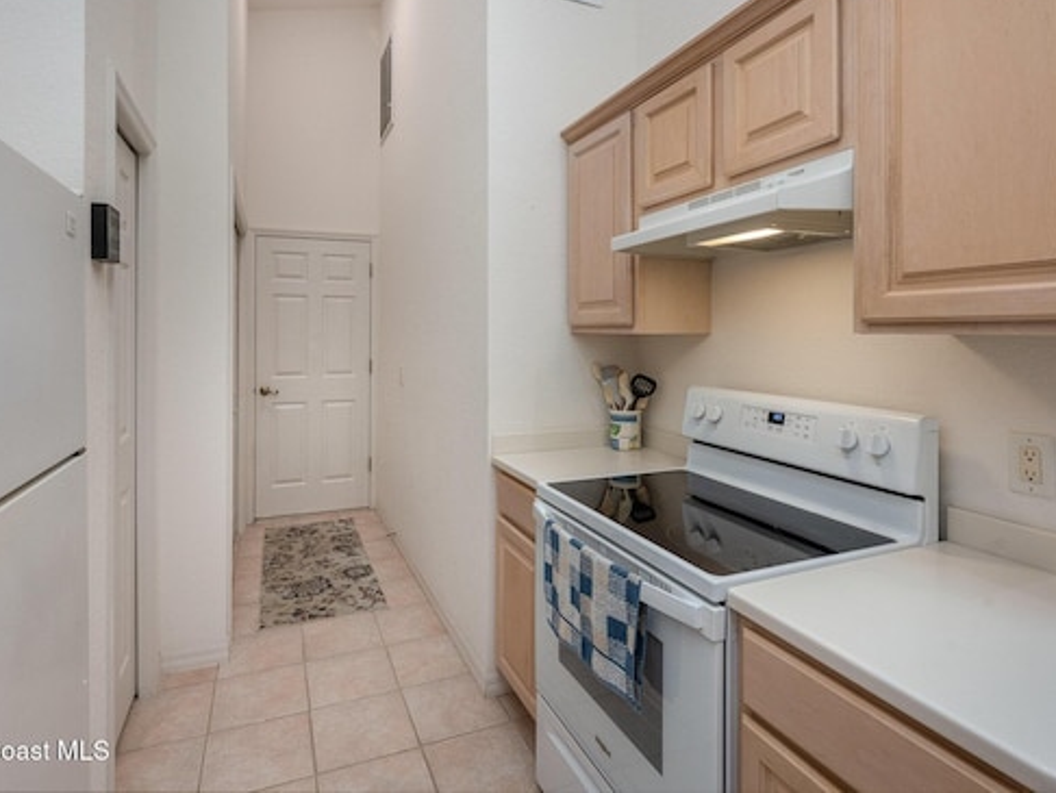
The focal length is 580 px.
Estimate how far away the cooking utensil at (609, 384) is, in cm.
238.9
